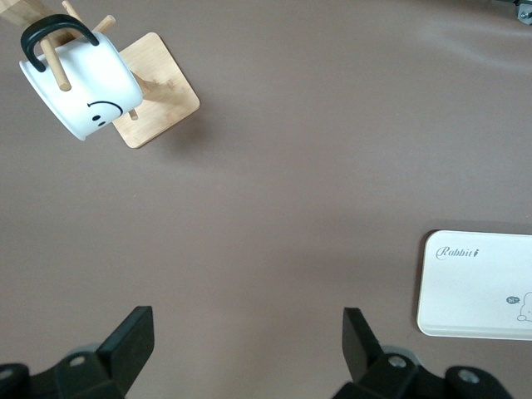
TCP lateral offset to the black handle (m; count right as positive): -0.188
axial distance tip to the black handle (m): 0.146
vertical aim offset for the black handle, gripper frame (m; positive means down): -0.213
